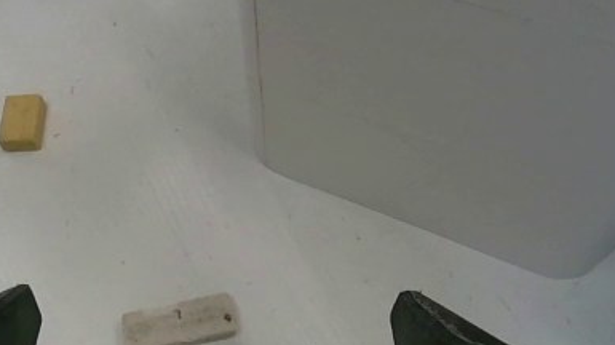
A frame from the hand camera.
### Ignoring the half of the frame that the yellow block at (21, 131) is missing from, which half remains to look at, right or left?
Left

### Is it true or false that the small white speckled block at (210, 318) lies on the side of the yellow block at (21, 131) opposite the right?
False

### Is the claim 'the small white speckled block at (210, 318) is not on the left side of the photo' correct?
No

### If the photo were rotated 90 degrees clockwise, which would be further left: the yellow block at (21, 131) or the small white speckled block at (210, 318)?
The small white speckled block

